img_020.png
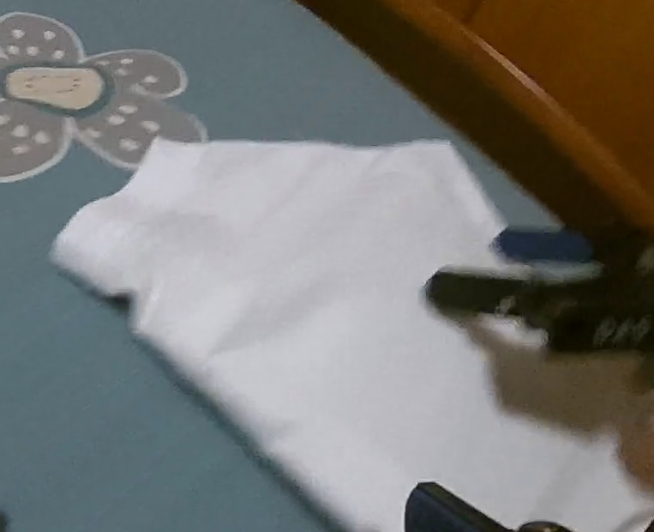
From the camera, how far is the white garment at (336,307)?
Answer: about 0.265 metres
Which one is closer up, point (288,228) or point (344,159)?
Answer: point (288,228)
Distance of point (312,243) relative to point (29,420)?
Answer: about 0.149 metres
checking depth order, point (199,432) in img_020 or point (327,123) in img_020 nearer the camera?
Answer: point (199,432) in img_020
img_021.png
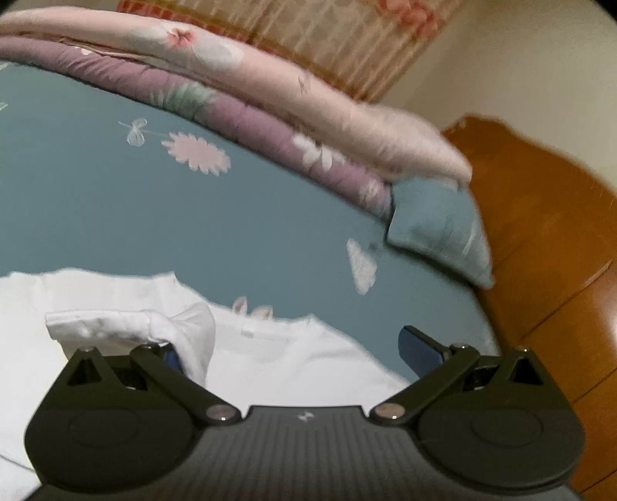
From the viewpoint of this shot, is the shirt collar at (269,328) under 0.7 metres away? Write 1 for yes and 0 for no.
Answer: 1
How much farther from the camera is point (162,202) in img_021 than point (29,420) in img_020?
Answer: 0.206 metres
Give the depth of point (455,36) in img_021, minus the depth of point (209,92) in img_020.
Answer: 1.260 metres
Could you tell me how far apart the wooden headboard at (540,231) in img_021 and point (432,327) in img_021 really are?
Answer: about 0.588 metres
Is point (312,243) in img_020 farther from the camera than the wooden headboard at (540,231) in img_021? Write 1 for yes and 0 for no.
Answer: 0
